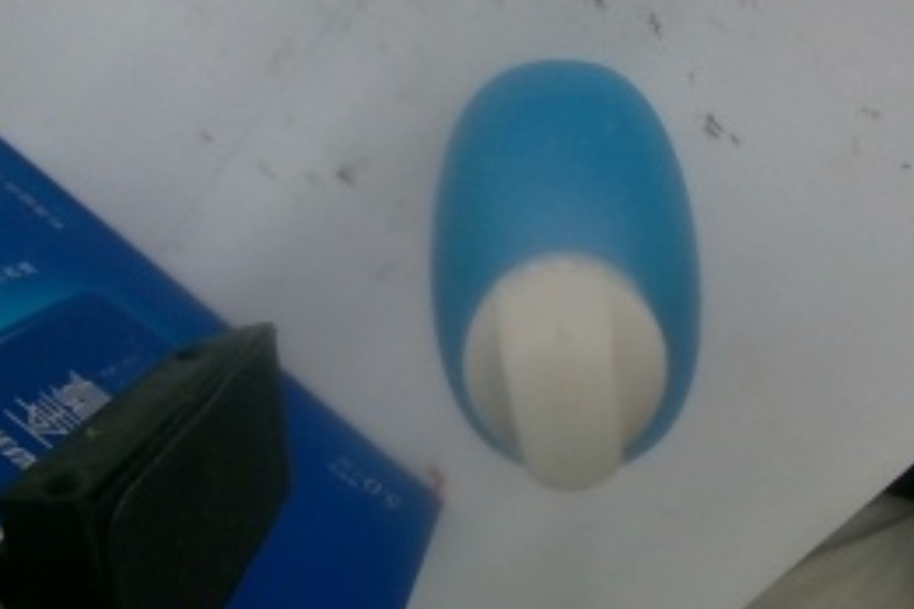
The blue bottle near (562, 253) won't move. To reach it, does the white cap near (569, 351) go up or down in the image?
Answer: up
is a 10 mm opening between the fingers too small for the white cap near (569, 351)? Write 1 for yes and 0 for no.
Answer: 1
